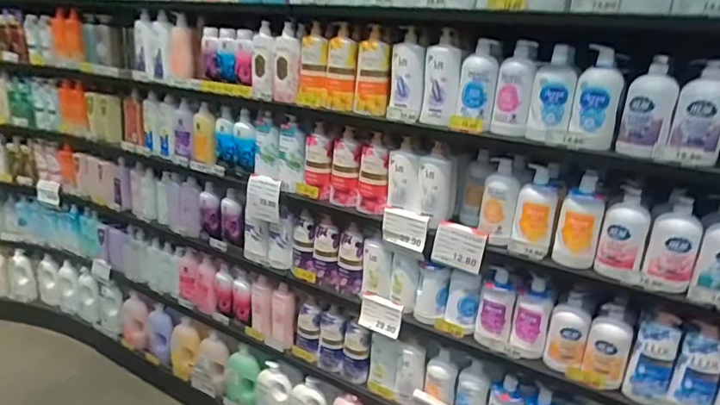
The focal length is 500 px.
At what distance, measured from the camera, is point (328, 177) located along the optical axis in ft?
5.866

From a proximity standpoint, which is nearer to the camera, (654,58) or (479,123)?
(654,58)

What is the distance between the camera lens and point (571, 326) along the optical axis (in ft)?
4.702

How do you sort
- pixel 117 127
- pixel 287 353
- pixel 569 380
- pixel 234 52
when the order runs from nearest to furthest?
pixel 569 380
pixel 234 52
pixel 287 353
pixel 117 127

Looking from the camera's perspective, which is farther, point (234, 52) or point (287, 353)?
point (287, 353)

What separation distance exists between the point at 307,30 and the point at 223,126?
24.52 inches

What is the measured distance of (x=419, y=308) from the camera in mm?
1719

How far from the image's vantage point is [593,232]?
131.3cm

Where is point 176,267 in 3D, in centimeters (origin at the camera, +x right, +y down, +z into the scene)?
(-95.4, 33.9, 259.6)

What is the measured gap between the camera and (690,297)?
3.986 ft

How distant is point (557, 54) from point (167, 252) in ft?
7.168

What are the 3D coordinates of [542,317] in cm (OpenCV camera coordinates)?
(54.5, 34.4, 149.0)

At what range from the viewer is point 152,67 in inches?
85.01

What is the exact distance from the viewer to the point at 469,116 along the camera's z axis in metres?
1.385

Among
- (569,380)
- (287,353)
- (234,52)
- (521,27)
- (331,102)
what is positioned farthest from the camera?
(287,353)

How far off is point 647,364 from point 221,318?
1.821m

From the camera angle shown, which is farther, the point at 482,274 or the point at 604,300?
the point at 482,274

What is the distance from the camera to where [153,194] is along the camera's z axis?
2531 mm

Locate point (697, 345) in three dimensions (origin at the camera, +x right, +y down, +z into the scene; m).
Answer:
(0.858, 0.365, 1.267)

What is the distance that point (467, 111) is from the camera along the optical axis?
1387mm

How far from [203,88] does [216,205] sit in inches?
20.97

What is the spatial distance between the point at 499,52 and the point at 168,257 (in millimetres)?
2047

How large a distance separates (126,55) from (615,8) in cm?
224.4
